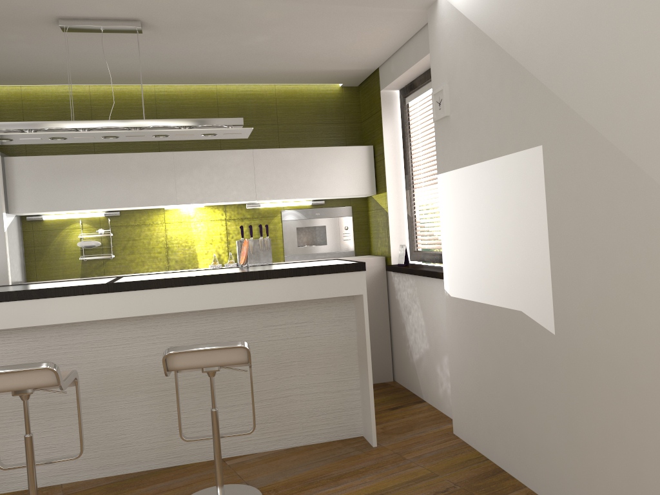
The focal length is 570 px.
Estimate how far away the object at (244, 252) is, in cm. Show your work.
Opposite edges: (245, 238), (242, 266)
Physical size ≈ 18.3 cm
Size in the image = √((245 - 242)² + (266 - 238)²) = 28 px
Distance = focal length × physical size / size in the image = 570 × 18.3 / 28 = 372.5 cm
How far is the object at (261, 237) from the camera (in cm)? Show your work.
Opposite edges: (259, 224), (262, 250)
Physical size ≈ 22.7 cm
Size in the image = √((262 - 259)² + (250 - 224)²) = 26 px
Distance = focal length × physical size / size in the image = 570 × 22.7 / 26 = 497.7 cm
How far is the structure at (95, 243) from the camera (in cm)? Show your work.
Opposite edges: (109, 218), (109, 259)
Physical size ≈ 33.8 cm
Size in the image = 259 - 218 = 41 px
Distance = focal length × physical size / size in the image = 570 × 33.8 / 41 = 469.9 cm
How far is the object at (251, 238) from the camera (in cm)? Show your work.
Opposite edges: (250, 224), (251, 254)
Physical size ≈ 25.5 cm
Size in the image = √((251 - 250)² + (254 - 224)²) = 30 px
Distance = focal length × physical size / size in the image = 570 × 25.5 / 30 = 484.5 cm
